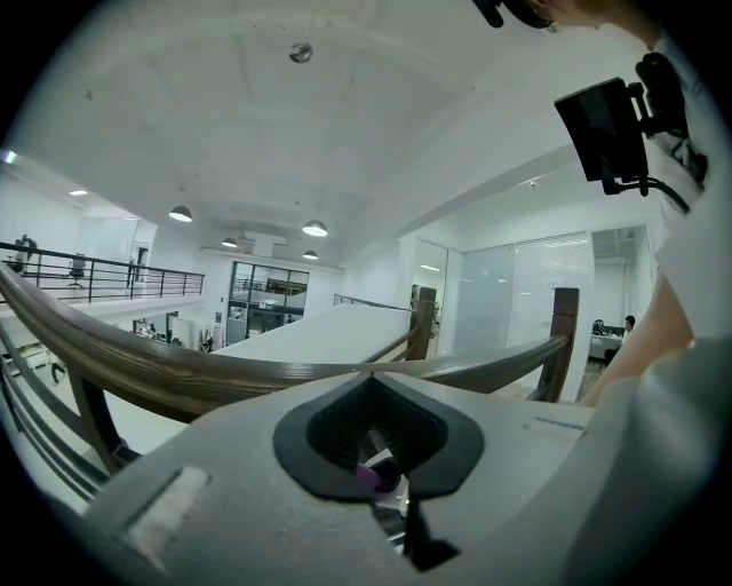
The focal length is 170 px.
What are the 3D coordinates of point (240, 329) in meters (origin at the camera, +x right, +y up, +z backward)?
(-5.529, -1.754, -6.401)

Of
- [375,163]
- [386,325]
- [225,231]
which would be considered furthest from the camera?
[225,231]

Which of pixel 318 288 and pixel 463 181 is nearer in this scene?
pixel 463 181

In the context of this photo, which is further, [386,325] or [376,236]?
[376,236]

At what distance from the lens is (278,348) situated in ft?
4.848

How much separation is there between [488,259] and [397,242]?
1843mm

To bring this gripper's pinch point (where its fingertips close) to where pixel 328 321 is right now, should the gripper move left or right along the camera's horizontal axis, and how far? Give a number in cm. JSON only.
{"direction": "left", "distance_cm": 39.7}

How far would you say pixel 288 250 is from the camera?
256.79 inches

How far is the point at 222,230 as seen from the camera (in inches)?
220.69

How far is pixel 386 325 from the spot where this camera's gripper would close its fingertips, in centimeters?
177.5

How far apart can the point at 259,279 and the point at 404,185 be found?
6854 millimetres

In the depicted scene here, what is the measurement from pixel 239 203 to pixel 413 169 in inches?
200.29

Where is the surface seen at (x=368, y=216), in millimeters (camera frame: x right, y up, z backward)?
(0, 1731, -4005)

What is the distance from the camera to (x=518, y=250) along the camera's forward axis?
94.70 inches

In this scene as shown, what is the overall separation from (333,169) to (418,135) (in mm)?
1812

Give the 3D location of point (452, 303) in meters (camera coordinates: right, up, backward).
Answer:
(1.788, -0.330, -3.499)

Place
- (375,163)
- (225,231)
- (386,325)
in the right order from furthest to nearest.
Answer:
(225,231) > (375,163) > (386,325)

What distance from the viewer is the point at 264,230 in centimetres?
587.6

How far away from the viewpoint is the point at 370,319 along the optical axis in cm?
178.5

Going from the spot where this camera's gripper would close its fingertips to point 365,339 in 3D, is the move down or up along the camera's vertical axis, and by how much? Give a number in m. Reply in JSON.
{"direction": "down", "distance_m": 0.474}

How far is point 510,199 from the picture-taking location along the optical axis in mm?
2486

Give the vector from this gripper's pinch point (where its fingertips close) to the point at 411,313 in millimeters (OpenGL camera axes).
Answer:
(483, -231, -1857)

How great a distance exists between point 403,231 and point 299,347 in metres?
2.137

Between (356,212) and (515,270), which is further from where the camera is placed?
(356,212)

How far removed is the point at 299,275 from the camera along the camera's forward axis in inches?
285.27

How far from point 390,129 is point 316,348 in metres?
3.222

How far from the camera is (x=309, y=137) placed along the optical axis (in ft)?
7.685
